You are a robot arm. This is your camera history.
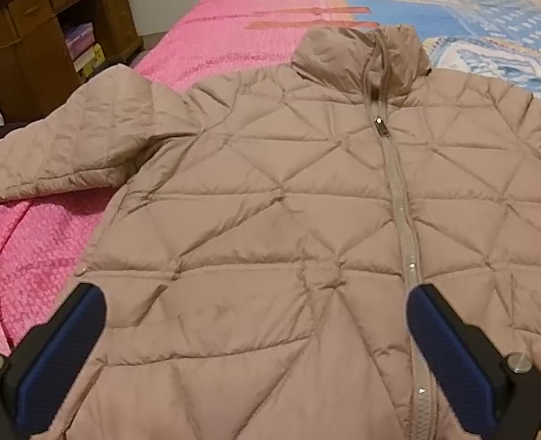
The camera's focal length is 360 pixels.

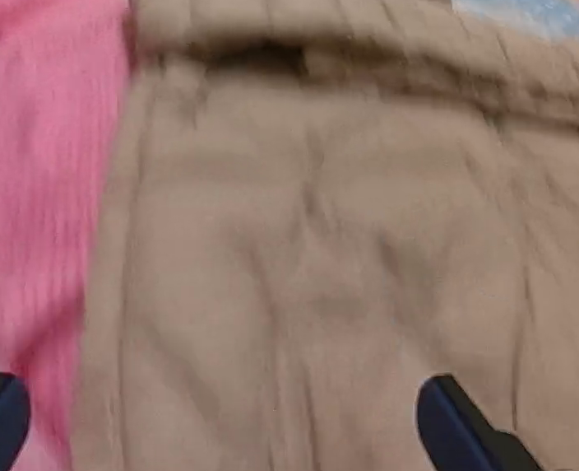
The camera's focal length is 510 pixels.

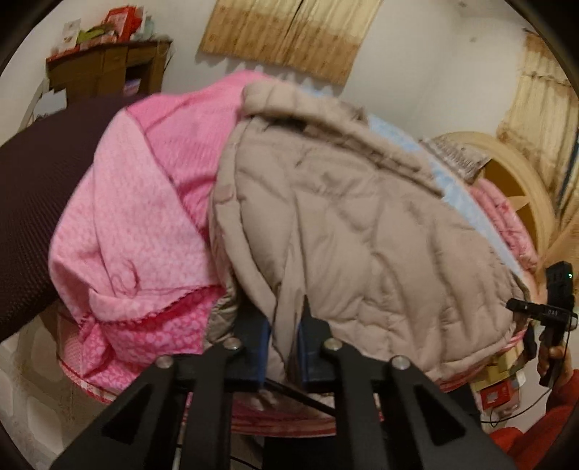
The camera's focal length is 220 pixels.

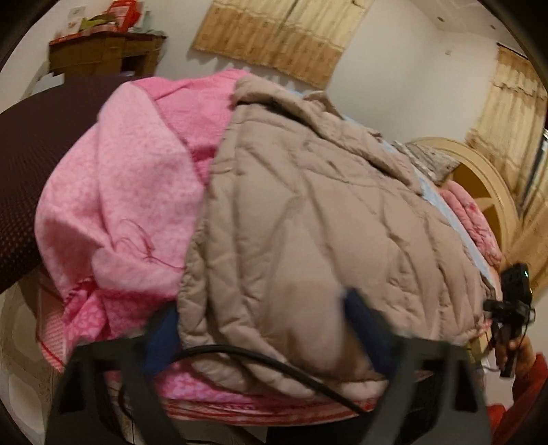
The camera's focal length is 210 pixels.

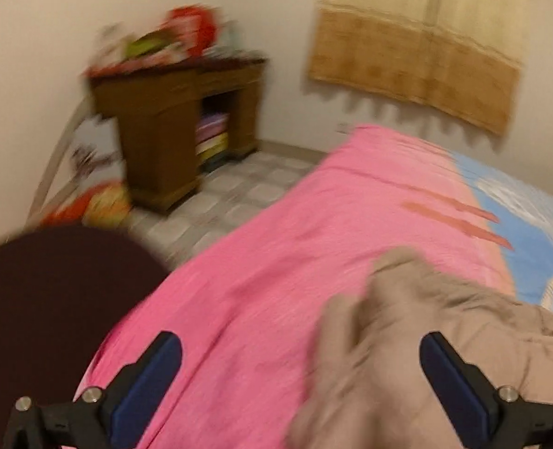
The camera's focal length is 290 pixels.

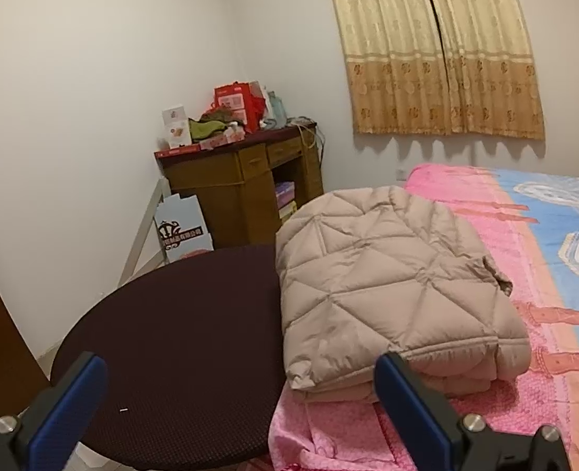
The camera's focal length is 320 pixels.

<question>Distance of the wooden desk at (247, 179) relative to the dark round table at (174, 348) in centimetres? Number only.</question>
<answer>139.8</answer>
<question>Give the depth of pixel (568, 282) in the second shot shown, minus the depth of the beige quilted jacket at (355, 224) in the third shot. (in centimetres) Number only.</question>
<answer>3.4</answer>
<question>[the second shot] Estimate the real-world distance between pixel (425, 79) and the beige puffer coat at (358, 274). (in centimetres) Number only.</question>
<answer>19.6</answer>
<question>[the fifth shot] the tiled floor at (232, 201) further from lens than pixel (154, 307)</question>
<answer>Yes</answer>
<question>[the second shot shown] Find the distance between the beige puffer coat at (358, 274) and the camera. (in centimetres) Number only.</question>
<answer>20.1</answer>
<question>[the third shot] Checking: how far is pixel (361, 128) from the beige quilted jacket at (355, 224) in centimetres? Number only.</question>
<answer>27.3</answer>
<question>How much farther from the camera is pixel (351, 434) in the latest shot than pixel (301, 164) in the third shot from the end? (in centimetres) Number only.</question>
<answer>9.3</answer>
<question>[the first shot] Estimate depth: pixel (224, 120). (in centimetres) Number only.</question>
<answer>37.1</answer>
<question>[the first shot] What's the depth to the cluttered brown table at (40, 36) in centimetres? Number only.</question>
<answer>121.6</answer>
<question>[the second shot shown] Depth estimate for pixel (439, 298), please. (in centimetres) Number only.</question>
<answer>20.0</answer>
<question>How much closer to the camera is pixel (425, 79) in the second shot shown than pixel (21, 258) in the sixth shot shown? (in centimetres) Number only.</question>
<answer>77.5</answer>
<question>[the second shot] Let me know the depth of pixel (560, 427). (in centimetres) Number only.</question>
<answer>16.4</answer>
